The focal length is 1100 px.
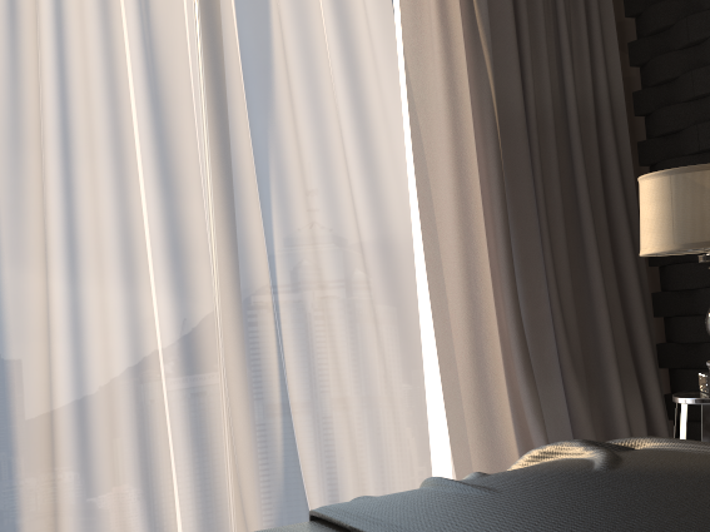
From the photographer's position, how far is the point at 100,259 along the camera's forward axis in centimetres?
336

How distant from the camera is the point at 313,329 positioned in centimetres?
365

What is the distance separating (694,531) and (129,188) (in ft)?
7.97

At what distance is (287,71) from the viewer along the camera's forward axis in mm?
3692

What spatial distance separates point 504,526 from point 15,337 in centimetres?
210

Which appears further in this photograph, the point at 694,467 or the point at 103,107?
the point at 103,107

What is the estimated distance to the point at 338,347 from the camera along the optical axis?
147 inches

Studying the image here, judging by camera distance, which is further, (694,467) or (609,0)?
(609,0)

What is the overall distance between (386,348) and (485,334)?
0.35 metres

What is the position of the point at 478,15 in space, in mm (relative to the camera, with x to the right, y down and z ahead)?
(448, -917, 3997)

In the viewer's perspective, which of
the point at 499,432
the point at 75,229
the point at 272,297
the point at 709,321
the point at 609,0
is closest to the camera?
the point at 709,321

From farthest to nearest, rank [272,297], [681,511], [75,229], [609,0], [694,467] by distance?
[609,0]
[272,297]
[75,229]
[694,467]
[681,511]

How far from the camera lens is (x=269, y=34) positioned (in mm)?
3652

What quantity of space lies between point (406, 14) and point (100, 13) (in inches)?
41.1

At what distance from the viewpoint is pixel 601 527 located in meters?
1.35

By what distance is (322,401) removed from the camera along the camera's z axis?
12.0ft

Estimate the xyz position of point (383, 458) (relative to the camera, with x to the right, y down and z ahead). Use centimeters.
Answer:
(10, 64, 376)

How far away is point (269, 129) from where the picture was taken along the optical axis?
367 centimetres

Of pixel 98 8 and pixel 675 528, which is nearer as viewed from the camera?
pixel 675 528

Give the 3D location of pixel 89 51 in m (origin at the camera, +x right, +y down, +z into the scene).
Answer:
(-0.76, -0.63, 3.40)

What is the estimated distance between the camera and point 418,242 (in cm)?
389

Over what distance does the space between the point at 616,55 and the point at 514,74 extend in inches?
21.7

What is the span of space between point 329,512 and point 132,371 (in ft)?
5.30
